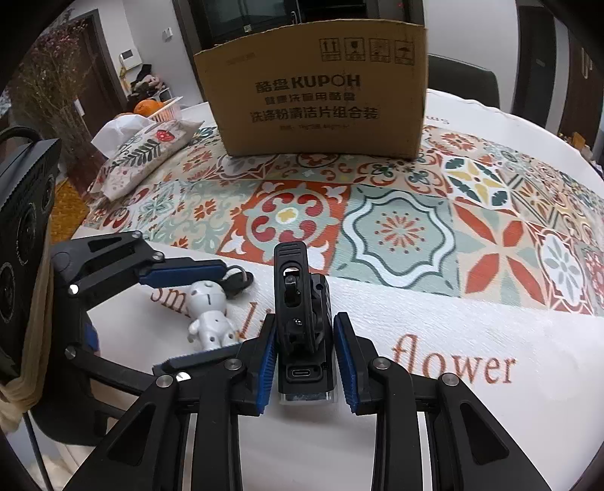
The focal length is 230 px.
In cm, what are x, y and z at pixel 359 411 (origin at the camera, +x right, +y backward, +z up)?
(1.8, -6.4, -5.0)

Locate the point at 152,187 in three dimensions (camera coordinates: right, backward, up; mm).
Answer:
(-228, -279, 108)

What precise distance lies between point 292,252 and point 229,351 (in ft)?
0.181

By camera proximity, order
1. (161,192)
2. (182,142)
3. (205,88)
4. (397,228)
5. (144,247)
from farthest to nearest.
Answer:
(182,142) > (161,192) > (205,88) > (397,228) > (144,247)

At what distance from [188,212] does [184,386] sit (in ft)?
0.644

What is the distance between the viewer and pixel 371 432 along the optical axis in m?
0.092

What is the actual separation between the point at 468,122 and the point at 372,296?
0.401 meters

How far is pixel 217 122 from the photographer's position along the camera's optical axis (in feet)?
0.745

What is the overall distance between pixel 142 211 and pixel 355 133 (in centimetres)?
27.4

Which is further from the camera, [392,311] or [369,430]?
[392,311]

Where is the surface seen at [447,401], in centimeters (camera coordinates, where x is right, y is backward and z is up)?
(4.5, -5.3, -4.4)

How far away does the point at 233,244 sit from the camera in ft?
0.592

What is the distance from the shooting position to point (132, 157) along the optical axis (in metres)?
0.268

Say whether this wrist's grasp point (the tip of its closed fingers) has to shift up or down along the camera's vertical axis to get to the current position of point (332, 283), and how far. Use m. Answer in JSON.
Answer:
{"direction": "up", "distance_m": 0.022}

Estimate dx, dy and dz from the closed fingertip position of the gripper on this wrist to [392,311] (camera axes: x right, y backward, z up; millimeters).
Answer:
(51, -1, 6)

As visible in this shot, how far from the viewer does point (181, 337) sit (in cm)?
13.9

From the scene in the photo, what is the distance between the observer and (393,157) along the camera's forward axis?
0.732 ft

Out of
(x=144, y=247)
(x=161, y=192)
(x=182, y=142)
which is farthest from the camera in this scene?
(x=182, y=142)

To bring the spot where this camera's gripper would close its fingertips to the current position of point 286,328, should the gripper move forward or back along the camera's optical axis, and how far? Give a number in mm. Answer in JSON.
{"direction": "back", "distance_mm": 35}

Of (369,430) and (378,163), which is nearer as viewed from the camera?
(369,430)

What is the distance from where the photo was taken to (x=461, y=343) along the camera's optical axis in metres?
0.109

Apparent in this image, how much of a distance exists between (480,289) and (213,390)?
163 mm

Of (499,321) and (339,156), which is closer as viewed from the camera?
(499,321)

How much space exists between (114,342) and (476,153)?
0.454 meters

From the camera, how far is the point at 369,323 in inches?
5.05

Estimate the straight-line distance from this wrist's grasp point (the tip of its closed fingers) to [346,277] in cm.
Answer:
4.1

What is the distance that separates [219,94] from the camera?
194 millimetres
